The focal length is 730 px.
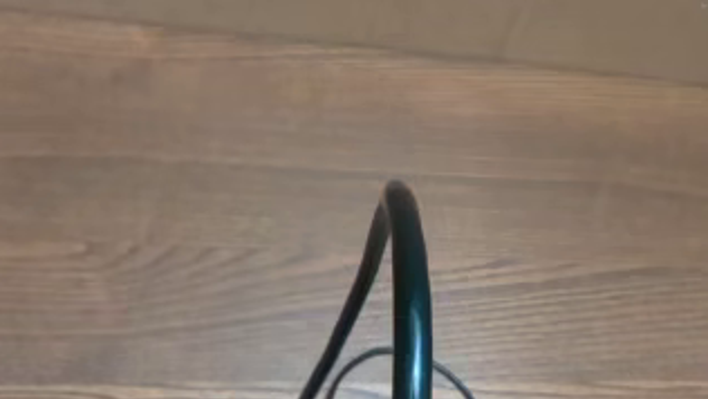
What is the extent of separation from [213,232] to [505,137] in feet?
1.042

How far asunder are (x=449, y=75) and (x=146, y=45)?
312 mm

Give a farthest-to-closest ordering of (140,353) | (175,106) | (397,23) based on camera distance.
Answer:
(397,23) → (175,106) → (140,353)

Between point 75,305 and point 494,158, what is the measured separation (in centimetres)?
41.5

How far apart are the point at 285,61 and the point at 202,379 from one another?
13.78 inches

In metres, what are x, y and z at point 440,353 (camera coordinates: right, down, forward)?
(0.075, 0.132, 0.614)

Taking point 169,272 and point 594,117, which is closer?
point 169,272

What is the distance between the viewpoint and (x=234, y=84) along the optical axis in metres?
0.744

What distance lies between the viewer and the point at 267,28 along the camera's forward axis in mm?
778

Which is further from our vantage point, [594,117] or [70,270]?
[594,117]

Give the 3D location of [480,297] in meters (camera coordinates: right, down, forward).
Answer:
(0.116, 0.089, 0.651)

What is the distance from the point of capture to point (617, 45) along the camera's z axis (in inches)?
31.92

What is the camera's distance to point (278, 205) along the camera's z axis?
0.673 meters

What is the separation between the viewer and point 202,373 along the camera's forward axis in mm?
575

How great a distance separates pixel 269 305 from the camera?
0.616 m

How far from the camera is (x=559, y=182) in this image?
742 mm

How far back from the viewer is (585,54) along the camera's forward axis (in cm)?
82.3
